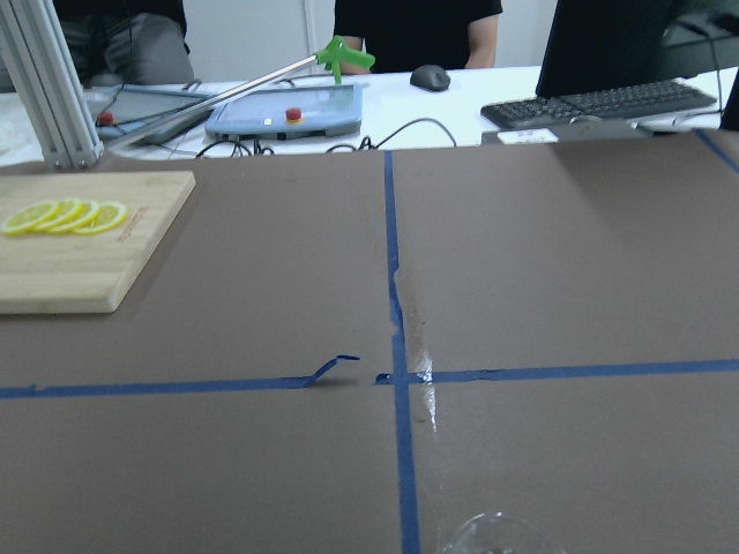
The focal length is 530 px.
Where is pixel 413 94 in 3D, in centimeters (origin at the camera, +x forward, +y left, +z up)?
(118.6, -9.6, 40.3)

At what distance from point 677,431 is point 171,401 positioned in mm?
333

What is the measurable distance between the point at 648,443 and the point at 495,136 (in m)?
0.575

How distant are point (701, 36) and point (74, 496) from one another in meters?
0.902

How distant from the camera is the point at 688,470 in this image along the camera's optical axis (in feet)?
1.023

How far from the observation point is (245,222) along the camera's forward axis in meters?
0.565

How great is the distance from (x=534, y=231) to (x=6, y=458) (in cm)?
46.6

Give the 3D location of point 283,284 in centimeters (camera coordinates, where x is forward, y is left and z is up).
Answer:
(47.4, 7.8, -0.8)

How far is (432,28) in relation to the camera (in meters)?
1.545

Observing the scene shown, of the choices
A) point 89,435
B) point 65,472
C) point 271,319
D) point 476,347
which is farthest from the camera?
point 271,319

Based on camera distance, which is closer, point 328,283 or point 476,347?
point 476,347

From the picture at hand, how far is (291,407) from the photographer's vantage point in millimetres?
361

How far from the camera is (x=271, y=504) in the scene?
305 mm

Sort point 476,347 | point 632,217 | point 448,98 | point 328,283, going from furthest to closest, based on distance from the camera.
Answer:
point 448,98
point 632,217
point 328,283
point 476,347

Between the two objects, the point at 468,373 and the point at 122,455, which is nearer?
the point at 122,455

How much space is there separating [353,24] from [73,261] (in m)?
1.331

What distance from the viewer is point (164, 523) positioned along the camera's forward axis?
0.980ft

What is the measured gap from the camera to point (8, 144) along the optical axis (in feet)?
3.376

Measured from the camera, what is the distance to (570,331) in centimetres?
41.1

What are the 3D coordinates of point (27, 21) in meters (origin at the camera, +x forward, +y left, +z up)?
(0.578, 0.374, 0.277)

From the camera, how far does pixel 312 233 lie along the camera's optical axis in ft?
1.781

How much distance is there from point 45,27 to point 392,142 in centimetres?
56.2

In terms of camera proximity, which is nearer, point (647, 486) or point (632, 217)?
point (647, 486)
